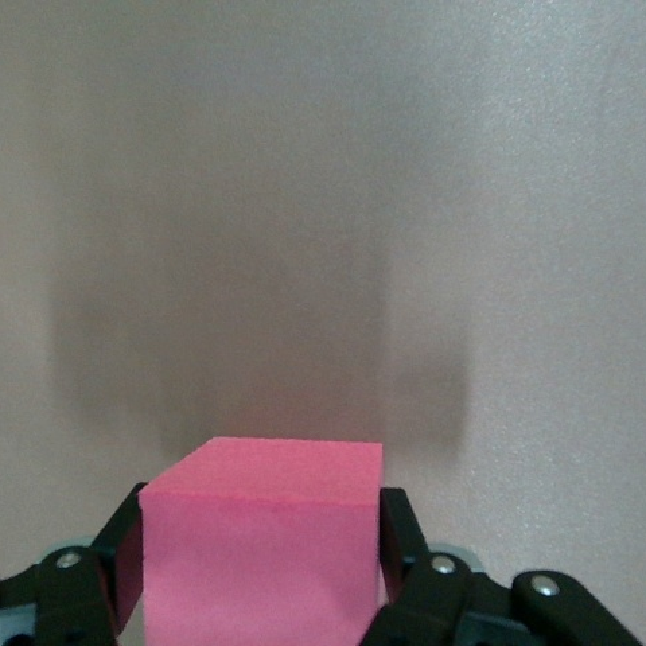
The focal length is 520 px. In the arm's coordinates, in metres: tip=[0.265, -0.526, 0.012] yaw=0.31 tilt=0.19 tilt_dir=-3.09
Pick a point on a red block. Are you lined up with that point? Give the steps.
Red block: pixel (263, 540)
Where the gripper would land: (270, 525)
Offset right in the picture ≈ 0.007 m
Offset up in the picture ≈ 0.010 m, after correcting for the viewing angle (in raw pixels, the point is below the landing spot)
Picture right, in the arm's axes = (cos(yaw), sin(yaw)) = (cos(0.31), sin(0.31)) = (0.952, 0.305)
Picture up, in the arm's axes = (-sin(yaw), cos(yaw)) = (-0.305, 0.952)
Move = offset right × picture right + offset up × picture up = 0.007 × (0.952, 0.305) + 0.010 × (-0.305, 0.952) = (0.004, 0.012) m
Goal = tip + move = (0.265, -0.526) + (0.004, 0.012) = (0.269, -0.514) m
Length of the move = √(0.004² + 0.012²) = 0.013 m
Lined up (within 0.02 m)? 0.013 < 0.02, so yes
